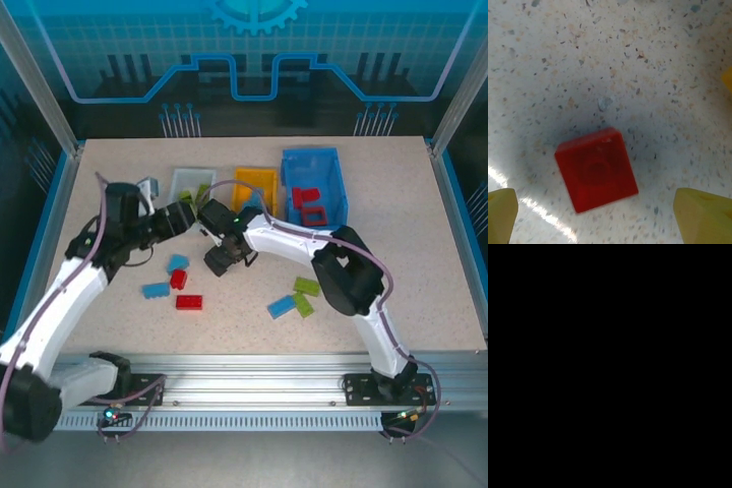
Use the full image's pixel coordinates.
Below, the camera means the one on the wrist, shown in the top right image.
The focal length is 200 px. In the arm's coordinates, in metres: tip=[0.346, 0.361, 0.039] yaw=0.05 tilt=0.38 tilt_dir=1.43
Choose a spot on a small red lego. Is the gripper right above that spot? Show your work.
Small red lego: at (596, 175)
Going straight down, the gripper lands at: (594, 197)
Error right in the picture ~ 0.002 m
Error up in the picture ~ 0.011 m
Picture right, in the arm's axes = (cos(yaw), sin(yaw)) = (cos(0.05), sin(0.05)) = (0.999, 0.050)
Picture up, in the arm's axes = (-sin(yaw), cos(yaw)) = (-0.050, 0.999)
Move = error right * picture right + error up * picture up = 0.002 * (0.999, 0.050) + 0.011 * (-0.050, 0.999) = (0.001, 0.011) m
New position = tip + move = (0.346, 0.361) + (0.001, 0.011) = (0.347, 0.372) m
Length of the move = sqrt(0.001**2 + 0.011**2) = 0.011 m
Lined up (within 0.02 m)? 0.011 < 0.02, so yes
